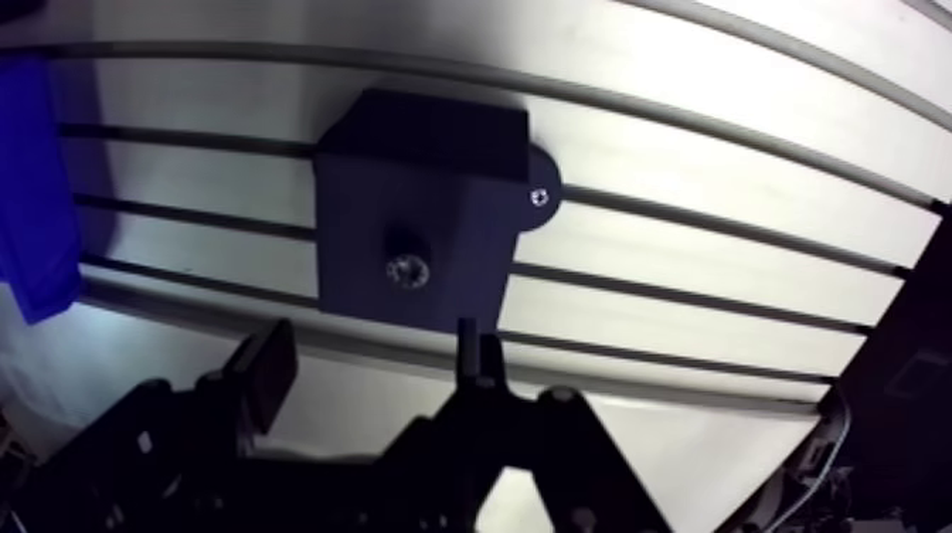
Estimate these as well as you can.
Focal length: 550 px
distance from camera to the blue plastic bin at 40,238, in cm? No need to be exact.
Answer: Approximately 25 cm
